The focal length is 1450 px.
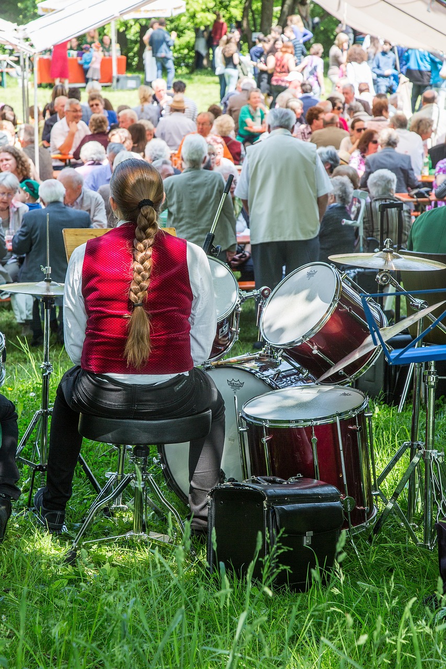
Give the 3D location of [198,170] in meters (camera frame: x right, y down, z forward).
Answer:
(-0.19, -1.29, 11.44)

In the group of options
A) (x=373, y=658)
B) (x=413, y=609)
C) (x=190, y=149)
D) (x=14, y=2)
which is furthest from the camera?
(x=14, y=2)

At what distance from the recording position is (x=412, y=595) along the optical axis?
16.8 ft

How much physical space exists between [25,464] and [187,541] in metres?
4.68

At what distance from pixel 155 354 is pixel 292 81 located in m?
22.7

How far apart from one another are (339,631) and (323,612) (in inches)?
32.3

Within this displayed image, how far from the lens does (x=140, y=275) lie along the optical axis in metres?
4.98

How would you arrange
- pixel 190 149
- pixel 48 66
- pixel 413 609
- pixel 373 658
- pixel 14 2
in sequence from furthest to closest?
1. pixel 14 2
2. pixel 48 66
3. pixel 190 149
4. pixel 413 609
5. pixel 373 658

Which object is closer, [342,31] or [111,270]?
[111,270]

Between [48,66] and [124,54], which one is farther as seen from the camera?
[124,54]

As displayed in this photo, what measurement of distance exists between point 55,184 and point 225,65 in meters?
22.0

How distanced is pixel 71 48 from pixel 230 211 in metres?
26.2

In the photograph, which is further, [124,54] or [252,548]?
[124,54]

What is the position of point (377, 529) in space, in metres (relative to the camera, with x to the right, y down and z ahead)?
(0.63, 0.80, 5.96)

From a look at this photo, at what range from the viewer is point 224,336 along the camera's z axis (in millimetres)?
7387

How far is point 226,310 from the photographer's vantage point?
721 cm

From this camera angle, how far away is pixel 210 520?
5.14 metres

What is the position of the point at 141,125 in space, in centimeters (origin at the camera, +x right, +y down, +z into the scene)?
(-97, -250, 1736)

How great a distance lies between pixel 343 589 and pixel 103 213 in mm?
8328

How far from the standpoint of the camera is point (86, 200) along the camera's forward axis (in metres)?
12.9

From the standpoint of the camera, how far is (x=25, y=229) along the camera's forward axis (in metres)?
11.6

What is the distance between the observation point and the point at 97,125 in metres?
18.0

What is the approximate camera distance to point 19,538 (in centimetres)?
601
